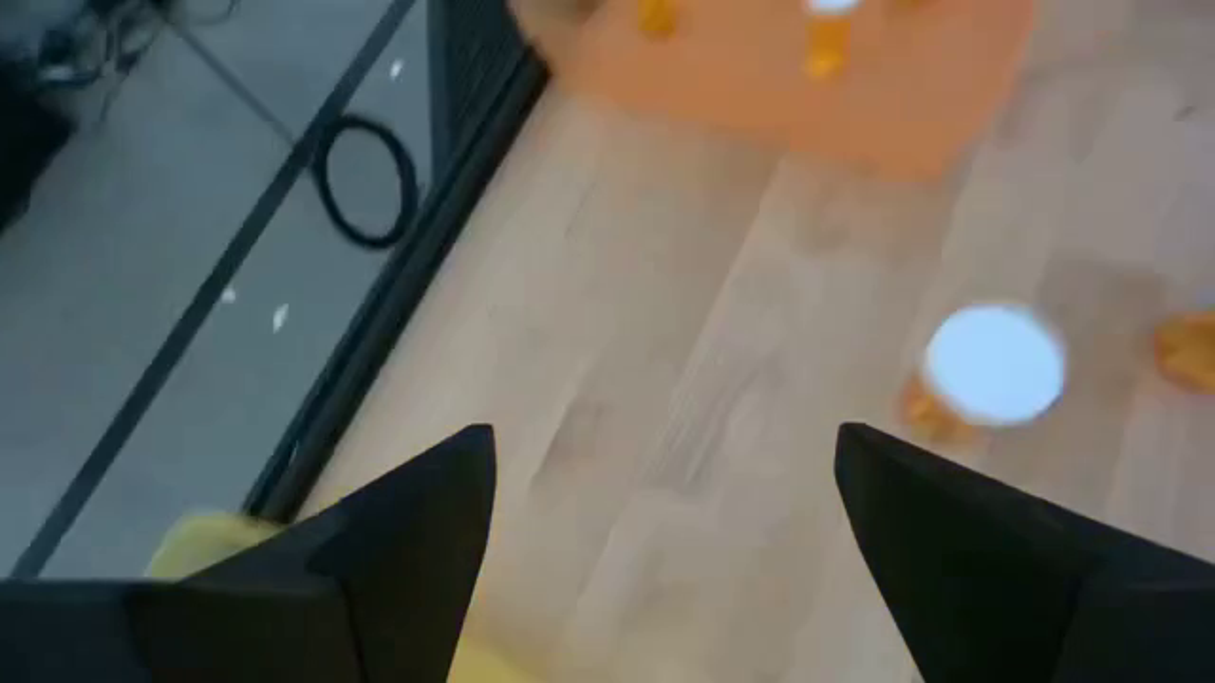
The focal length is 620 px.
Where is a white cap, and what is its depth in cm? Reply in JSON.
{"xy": [993, 357], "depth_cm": 22.3}
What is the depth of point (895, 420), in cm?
28.4
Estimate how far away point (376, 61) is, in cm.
160.2
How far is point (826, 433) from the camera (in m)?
0.288
